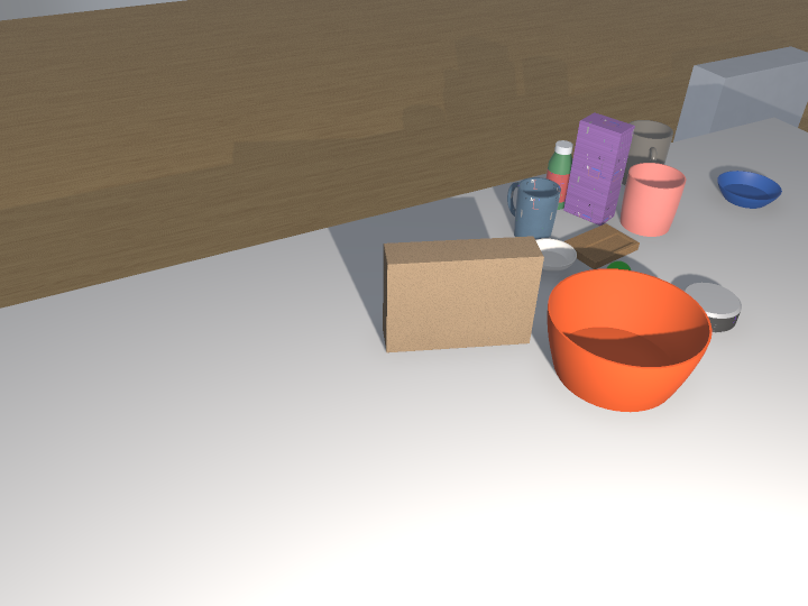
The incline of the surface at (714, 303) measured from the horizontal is 0 deg.
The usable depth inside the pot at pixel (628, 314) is 88 mm.
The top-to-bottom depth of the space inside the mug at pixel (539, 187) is 91 mm.
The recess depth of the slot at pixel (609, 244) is 4 mm.
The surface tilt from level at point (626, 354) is 0 deg.
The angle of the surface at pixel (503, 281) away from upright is 0 deg.
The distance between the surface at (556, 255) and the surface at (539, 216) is 71 mm.
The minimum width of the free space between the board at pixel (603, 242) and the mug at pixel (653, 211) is 33 mm.
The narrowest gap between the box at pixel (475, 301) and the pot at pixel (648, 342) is 17 mm.
